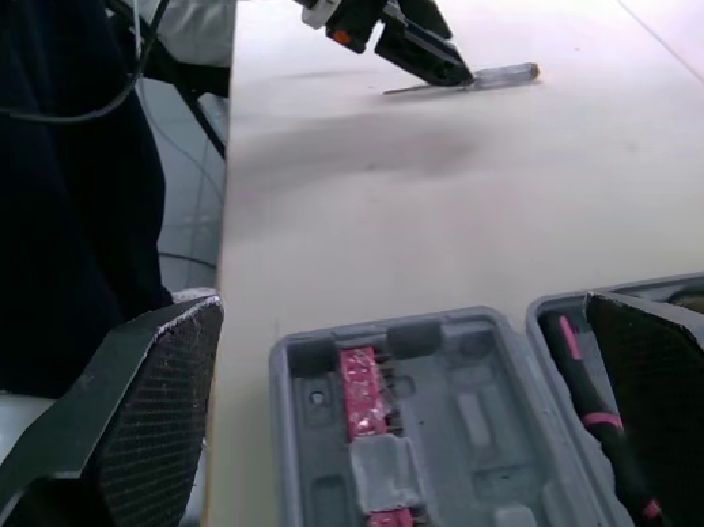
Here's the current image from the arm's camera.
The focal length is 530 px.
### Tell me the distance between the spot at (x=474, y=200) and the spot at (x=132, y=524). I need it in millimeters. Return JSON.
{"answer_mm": 310}

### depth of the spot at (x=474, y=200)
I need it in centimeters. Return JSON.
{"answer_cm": 34.6}

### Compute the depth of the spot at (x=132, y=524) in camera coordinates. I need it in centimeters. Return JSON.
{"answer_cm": 6.3}

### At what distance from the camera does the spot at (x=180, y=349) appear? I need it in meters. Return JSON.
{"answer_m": 0.081}

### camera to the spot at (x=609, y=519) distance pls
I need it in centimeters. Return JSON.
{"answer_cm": 20.4}

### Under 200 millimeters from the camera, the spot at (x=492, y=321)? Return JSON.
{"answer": false}

